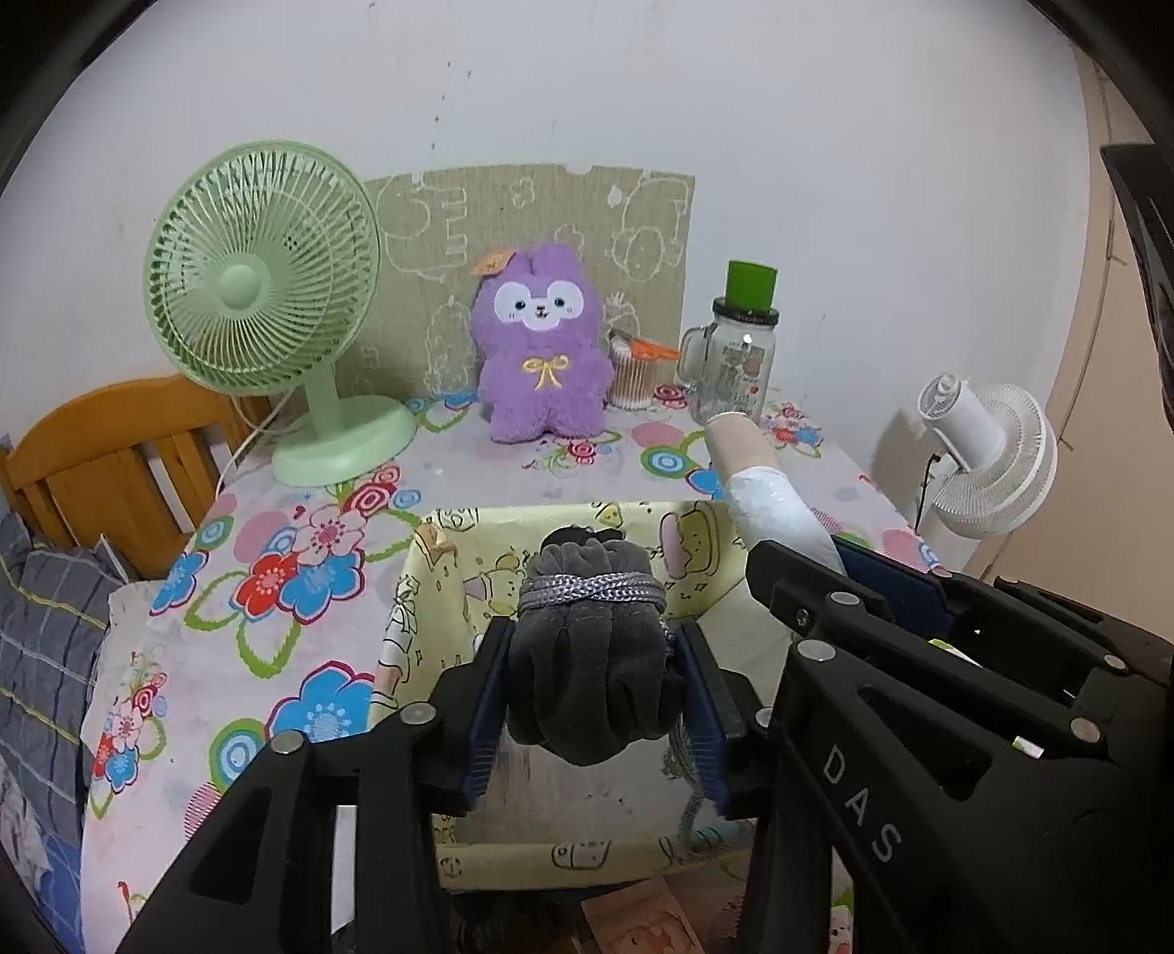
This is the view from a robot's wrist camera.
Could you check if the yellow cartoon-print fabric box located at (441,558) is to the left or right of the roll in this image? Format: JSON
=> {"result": "left"}
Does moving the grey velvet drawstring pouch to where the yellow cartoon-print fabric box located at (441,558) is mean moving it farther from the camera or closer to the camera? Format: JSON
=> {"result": "farther"}
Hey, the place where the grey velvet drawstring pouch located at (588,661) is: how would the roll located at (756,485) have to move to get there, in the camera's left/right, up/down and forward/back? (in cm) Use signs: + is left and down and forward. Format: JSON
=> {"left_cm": 5.8, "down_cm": 4.3, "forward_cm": -5.0}
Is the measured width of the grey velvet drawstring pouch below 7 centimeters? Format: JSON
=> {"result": true}
